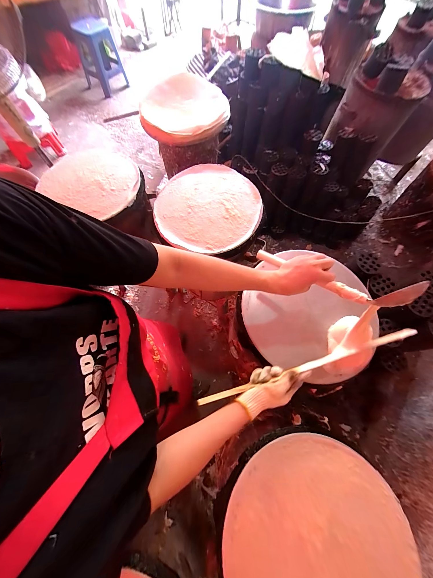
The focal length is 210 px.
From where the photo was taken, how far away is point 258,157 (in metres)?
1.432

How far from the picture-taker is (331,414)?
49.27 inches

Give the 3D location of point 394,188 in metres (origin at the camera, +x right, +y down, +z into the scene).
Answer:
(1.641, -0.929, 1.940)

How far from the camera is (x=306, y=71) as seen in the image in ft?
3.215

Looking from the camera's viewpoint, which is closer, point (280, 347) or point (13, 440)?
point (13, 440)

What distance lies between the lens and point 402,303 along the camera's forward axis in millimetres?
391

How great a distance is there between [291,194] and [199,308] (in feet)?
3.201

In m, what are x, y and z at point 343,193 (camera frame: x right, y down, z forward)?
(0.837, -0.633, 1.383)

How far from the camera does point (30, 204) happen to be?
18.4 cm

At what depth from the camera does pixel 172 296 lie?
148.8cm

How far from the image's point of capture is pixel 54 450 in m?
0.190

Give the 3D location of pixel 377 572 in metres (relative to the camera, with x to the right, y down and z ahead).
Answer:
(0.302, 0.530, 0.420)

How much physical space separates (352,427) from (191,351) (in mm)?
1037

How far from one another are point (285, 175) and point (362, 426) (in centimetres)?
151.9

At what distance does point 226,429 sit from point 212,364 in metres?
1.028

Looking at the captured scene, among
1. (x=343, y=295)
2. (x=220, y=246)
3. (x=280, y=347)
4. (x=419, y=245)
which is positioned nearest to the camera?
(x=343, y=295)

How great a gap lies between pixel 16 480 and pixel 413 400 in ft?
5.185

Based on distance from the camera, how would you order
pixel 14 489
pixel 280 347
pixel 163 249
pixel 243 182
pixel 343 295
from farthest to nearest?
1. pixel 243 182
2. pixel 280 347
3. pixel 343 295
4. pixel 163 249
5. pixel 14 489

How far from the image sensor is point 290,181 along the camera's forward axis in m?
1.283

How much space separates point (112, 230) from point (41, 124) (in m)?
2.416

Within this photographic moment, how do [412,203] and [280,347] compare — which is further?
[412,203]

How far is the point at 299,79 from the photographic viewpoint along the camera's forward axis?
102.8 centimetres

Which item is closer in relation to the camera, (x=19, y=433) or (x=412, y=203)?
(x=19, y=433)
